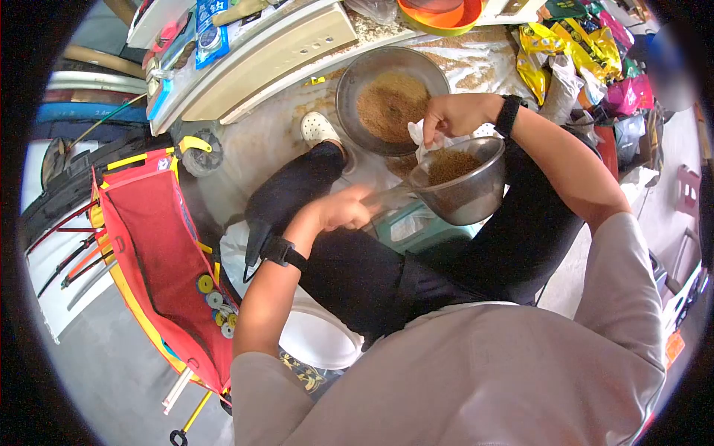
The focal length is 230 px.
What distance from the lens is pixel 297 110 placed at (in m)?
0.76

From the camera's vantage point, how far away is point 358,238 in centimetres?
44.9

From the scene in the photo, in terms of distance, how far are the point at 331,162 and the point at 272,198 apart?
0.27m

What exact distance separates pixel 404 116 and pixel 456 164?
1.251 feet

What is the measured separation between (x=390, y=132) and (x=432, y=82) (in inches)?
9.20

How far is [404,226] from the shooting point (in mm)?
828

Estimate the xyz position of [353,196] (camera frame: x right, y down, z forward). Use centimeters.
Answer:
(-2.5, -3.3, 34.6)

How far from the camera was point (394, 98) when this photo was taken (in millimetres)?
681

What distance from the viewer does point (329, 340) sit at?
78.4 centimetres

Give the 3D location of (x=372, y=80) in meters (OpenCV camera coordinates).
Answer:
(0.009, -0.473, 0.681)

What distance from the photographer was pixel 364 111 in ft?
2.31

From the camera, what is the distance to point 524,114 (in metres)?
0.21

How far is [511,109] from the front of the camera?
227mm

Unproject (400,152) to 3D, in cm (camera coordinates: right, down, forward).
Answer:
(9.9, -21.6, 71.6)

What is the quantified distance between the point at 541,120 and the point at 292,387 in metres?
0.45

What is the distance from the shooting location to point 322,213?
1.051ft
